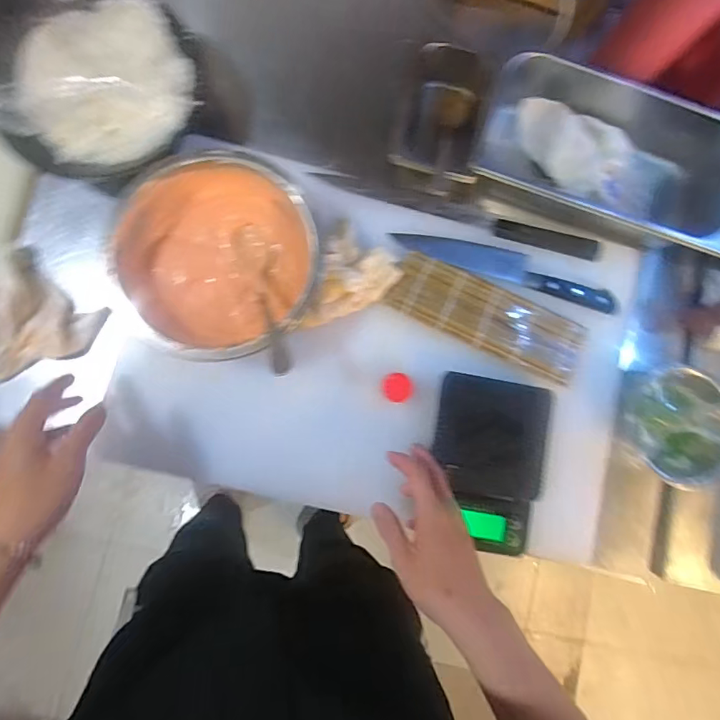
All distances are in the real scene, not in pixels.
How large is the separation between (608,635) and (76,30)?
2101mm

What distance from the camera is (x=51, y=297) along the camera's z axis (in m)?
0.621

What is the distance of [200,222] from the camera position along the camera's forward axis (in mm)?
551

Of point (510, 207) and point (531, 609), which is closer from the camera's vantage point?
point (510, 207)

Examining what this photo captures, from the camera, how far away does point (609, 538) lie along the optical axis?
641mm

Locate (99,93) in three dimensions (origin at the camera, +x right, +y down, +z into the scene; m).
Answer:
(-0.302, -0.312, 0.550)

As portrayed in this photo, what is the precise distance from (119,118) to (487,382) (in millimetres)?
551

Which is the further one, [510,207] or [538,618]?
[538,618]

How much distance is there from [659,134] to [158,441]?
825 millimetres

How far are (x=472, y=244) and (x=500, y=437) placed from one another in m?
0.249

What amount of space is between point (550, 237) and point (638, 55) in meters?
0.273

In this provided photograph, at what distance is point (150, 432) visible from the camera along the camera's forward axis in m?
0.611

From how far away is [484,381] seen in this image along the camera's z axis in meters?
0.601

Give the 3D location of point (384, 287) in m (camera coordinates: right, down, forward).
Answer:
(0.031, -0.094, 0.598)

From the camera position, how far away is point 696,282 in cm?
67.4

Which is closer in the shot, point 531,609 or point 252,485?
point 252,485

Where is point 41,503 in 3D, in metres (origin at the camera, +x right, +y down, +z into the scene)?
(-0.269, 0.119, 0.443)

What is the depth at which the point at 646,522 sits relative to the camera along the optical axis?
64.9 centimetres

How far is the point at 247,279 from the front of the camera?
0.560 metres

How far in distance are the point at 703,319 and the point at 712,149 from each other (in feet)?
0.757

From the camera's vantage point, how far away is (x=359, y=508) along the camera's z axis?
2.115 feet
